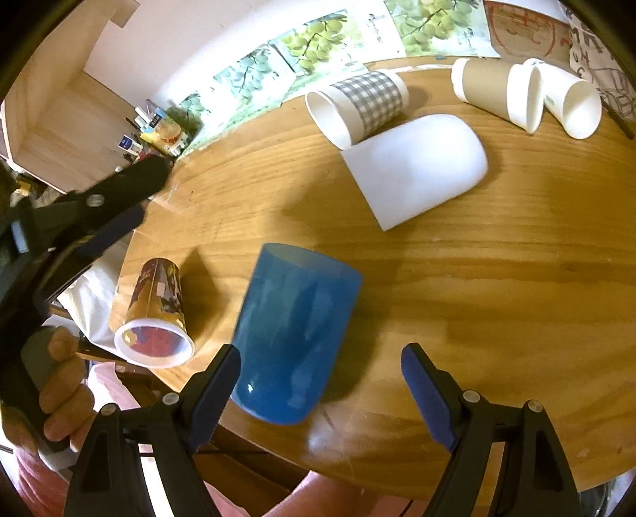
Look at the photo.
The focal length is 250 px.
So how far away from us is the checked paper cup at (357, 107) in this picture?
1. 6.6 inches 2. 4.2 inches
1

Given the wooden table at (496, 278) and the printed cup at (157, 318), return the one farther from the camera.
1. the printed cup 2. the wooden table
1

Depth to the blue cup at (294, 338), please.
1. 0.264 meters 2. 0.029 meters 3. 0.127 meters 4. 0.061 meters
3

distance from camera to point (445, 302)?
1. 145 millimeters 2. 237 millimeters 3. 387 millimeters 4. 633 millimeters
1

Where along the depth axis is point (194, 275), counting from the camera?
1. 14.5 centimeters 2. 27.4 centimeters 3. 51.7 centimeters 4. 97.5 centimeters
2

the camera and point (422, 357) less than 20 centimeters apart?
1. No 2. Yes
2

